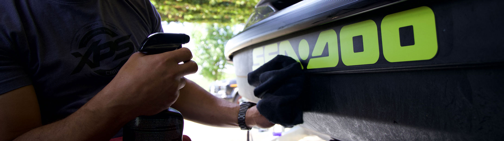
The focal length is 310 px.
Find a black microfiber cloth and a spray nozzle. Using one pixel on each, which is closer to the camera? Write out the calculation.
Black microfiber cloth: at (279, 90), depth ≈ 75.5 cm
Spray nozzle: at (163, 42), depth ≈ 65.1 cm
Compare the depths: 65.1 < 75.5
Answer: spray nozzle
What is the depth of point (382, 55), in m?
0.567
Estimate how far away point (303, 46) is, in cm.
71.5
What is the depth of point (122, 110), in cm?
66.4
